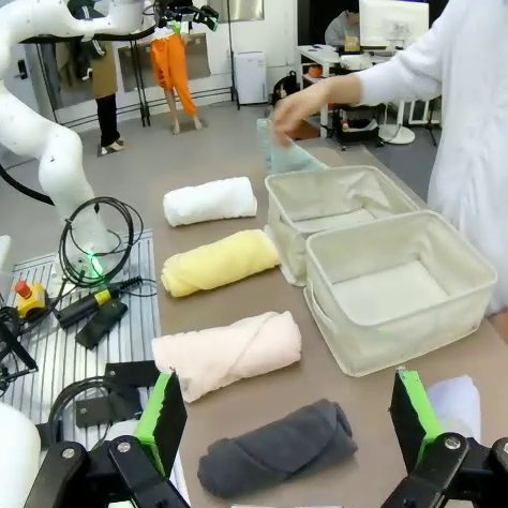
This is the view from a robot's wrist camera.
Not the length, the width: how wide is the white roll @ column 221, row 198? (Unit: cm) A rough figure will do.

about 9 centimetres

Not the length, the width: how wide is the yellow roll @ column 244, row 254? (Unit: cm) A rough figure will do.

about 8 centimetres

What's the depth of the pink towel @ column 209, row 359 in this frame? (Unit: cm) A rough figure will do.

about 56 centimetres

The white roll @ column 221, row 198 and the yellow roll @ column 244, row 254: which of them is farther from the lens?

the white roll

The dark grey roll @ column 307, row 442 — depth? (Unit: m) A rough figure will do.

about 0.46 metres

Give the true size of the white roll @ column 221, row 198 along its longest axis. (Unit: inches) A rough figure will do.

about 9 inches

